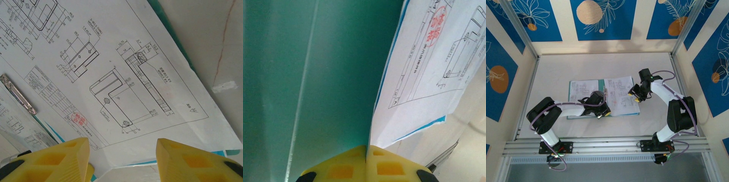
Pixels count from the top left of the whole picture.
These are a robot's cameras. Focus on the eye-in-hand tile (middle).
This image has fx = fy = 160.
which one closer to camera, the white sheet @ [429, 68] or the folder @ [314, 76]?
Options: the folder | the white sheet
the folder
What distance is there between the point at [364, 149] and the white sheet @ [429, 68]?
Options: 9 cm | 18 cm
9 cm
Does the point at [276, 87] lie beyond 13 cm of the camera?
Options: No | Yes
No
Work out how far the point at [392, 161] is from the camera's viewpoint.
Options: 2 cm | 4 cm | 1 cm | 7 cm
7 cm
